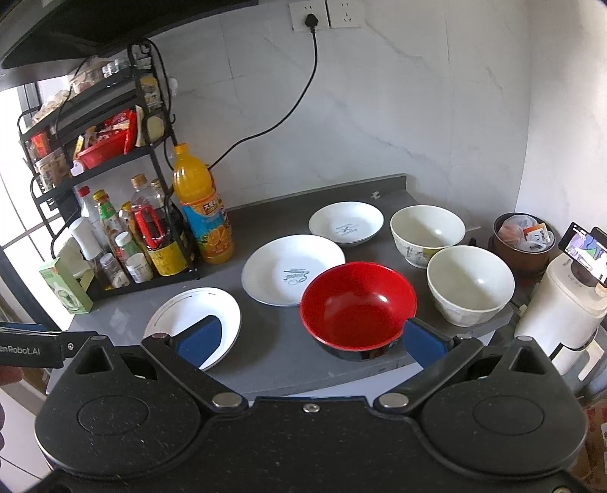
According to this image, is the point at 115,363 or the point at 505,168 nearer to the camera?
the point at 115,363

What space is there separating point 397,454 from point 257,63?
2.380ft

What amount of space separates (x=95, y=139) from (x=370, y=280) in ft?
2.059

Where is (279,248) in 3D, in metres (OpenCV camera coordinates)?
(-0.076, -0.004, 0.626)

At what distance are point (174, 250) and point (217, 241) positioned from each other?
103mm

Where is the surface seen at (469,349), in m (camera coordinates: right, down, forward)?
(0.049, 0.031, 0.075)

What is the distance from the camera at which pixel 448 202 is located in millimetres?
889

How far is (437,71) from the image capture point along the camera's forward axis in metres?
0.621

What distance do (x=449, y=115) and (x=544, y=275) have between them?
0.526 metres

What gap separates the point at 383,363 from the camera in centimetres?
39.1

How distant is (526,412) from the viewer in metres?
0.042

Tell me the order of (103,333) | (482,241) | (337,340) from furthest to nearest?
(482,241) → (103,333) → (337,340)

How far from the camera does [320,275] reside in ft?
1.484

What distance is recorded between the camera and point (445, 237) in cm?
56.4

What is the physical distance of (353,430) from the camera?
1.85 inches

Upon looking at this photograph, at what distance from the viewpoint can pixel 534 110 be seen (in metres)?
0.685

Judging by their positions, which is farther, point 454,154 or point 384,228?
point 454,154

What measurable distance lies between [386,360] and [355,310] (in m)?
0.103

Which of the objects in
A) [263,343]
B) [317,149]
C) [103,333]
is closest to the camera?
[263,343]

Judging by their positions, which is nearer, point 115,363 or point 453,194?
point 115,363

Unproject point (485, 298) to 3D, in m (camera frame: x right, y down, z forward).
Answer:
(0.306, 0.085, 0.429)

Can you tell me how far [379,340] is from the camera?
15.99 inches

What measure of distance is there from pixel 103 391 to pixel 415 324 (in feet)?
0.380
